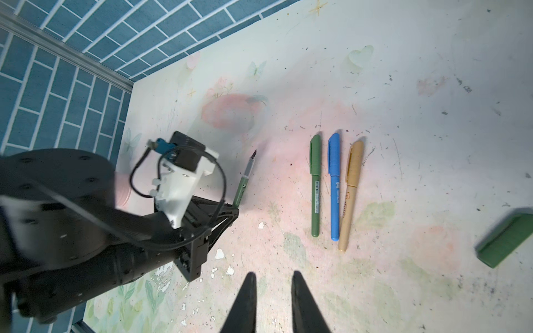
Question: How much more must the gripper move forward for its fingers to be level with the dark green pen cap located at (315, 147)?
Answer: about 20.5 cm

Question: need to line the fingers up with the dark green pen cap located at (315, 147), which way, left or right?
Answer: right

